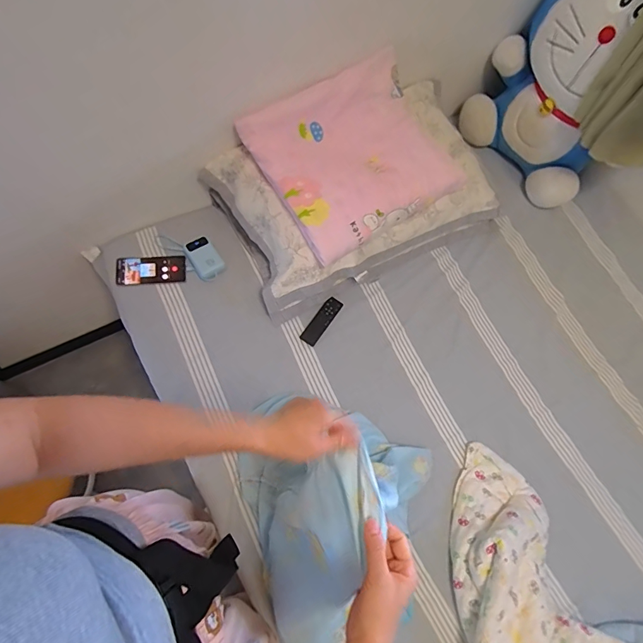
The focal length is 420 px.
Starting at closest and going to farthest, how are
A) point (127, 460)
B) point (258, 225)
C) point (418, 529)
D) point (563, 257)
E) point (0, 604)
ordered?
point (0, 604) → point (127, 460) → point (418, 529) → point (258, 225) → point (563, 257)

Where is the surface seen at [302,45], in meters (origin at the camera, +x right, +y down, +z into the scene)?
(-0.036, -0.510, 0.771)

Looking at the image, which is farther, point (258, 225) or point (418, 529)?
point (258, 225)

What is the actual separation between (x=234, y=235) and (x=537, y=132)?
866 mm

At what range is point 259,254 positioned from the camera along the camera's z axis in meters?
1.038

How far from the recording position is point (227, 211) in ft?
3.526

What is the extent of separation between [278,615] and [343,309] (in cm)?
64.1

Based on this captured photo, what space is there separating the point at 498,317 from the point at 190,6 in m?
0.963

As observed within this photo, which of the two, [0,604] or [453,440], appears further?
[453,440]

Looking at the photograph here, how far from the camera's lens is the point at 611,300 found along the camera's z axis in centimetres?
111.1

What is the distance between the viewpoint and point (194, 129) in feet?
2.674

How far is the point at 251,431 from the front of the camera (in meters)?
0.448

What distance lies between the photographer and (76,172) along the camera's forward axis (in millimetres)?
720

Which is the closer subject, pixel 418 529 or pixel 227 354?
pixel 418 529

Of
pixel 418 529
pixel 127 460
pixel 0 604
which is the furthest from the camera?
pixel 418 529

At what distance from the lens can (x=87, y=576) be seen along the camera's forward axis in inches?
10.76

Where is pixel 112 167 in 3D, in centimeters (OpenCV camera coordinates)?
(-37.8, -27.9, 75.3)

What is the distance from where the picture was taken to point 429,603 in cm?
82.2

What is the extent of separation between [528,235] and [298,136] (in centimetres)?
73.8

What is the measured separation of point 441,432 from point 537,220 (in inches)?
27.19

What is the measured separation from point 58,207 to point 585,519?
4.199 feet

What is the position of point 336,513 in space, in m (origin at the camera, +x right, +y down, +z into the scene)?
(0.018, 0.218, 0.474)

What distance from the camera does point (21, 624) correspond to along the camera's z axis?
222 mm
